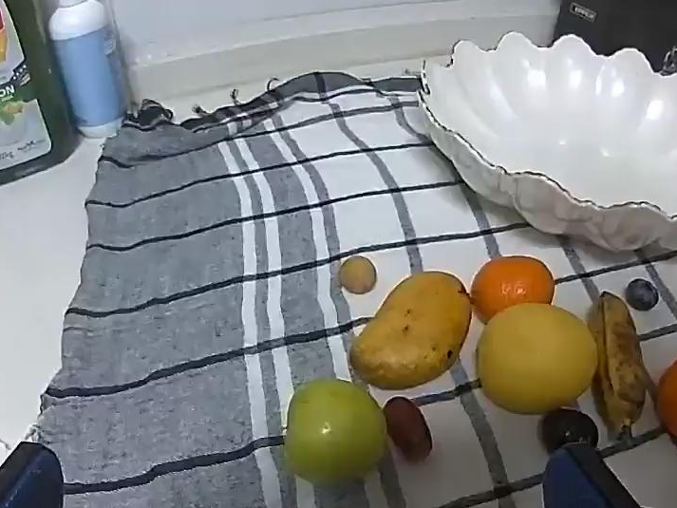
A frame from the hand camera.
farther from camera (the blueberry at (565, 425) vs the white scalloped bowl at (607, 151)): The white scalloped bowl
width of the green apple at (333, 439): 4.3 cm
